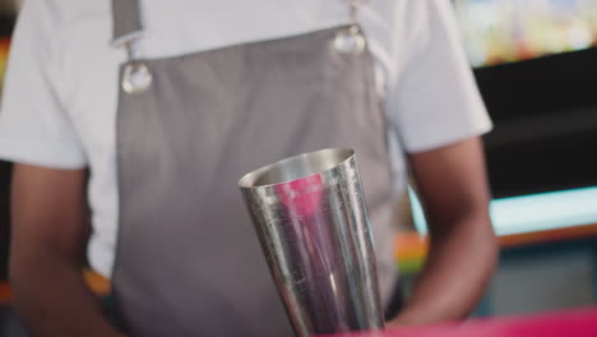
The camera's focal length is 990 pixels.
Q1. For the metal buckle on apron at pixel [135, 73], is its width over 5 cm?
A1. nope

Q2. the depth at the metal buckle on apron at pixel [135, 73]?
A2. 110.8 cm

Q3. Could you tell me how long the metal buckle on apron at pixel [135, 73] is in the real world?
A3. 5.8 cm

